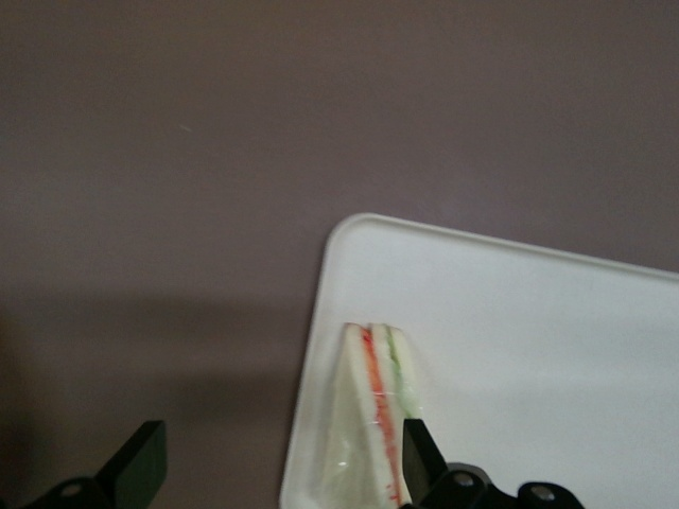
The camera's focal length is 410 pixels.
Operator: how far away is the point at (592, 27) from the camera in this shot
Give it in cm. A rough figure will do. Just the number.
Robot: 33
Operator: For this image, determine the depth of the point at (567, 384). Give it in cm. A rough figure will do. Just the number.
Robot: 32
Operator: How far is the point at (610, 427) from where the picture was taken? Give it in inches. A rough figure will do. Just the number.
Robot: 13
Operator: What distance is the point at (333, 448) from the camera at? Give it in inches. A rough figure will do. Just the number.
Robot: 11
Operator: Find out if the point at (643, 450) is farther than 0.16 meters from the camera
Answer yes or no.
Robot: yes
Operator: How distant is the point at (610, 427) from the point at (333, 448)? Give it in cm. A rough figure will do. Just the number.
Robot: 23
